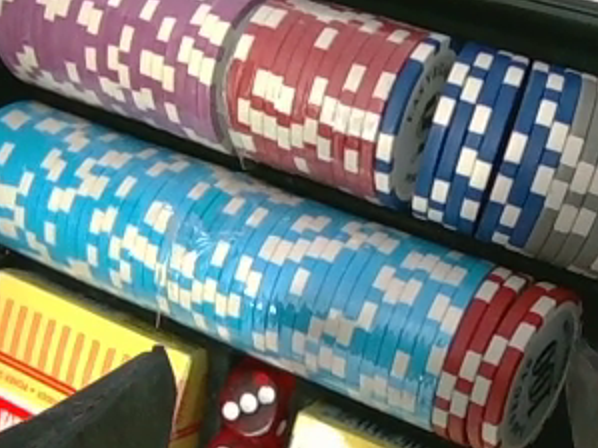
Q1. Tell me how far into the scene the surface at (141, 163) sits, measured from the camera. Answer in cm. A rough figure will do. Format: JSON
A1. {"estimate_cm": 20}

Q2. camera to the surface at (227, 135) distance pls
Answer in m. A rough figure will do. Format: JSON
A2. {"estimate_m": 0.19}

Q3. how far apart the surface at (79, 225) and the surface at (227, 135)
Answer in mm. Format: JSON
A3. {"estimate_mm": 42}

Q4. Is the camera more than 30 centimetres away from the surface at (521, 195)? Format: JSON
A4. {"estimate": false}

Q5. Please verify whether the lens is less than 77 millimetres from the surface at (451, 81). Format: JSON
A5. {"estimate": false}

